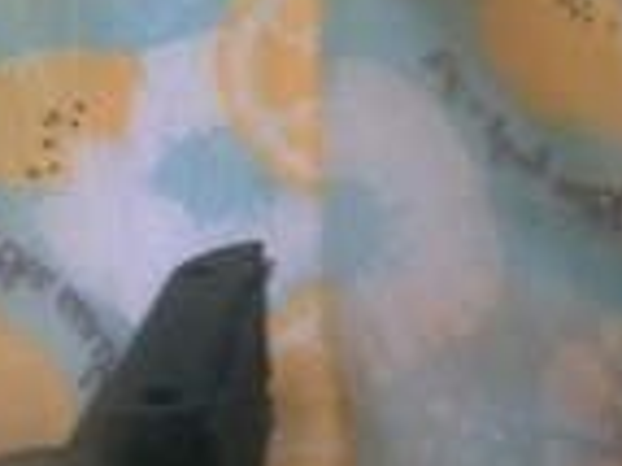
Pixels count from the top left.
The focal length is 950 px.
Prompt: Determine whether the surface at (154,97) is located at a distance greater than 18 cm from the camera.
Response: No

Prompt: The surface at (576,324) is how far from the camera in cm?
Response: 9.3 cm

Prompt: What's the depth of the surface at (311,80) in this frame in cm?
Response: 11.4 cm

Prompt: Where along the depth axis is the surface at (567,58), counting from the camera in cm?
Response: 10.7 cm

Prompt: how far apart the surface at (576,324) and the surface at (585,141)
Use cm.
Response: 2.2 cm

Prompt: Estimate depth: the surface at (506,250). Use cm.
Response: 9.7 cm

